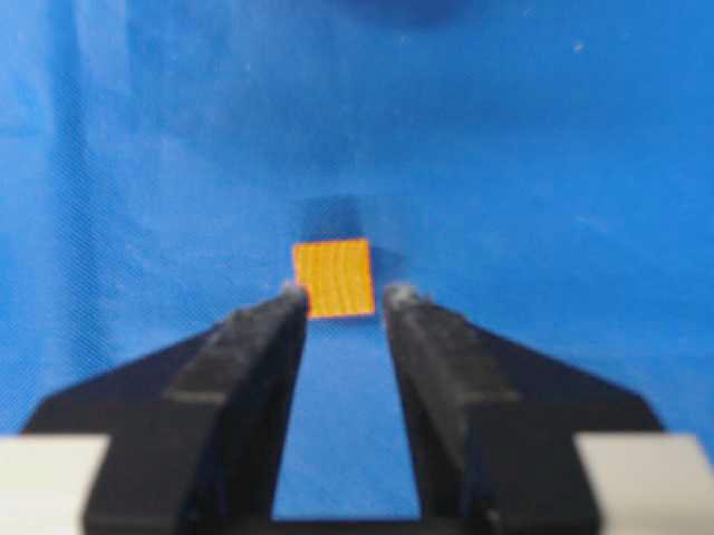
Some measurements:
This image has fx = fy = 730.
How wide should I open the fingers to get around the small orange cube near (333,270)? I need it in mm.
~24 mm
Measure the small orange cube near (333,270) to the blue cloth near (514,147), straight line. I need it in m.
~0.083 m
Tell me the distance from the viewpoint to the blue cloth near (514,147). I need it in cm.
~26.4 cm
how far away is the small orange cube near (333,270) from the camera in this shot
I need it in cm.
~23.8 cm
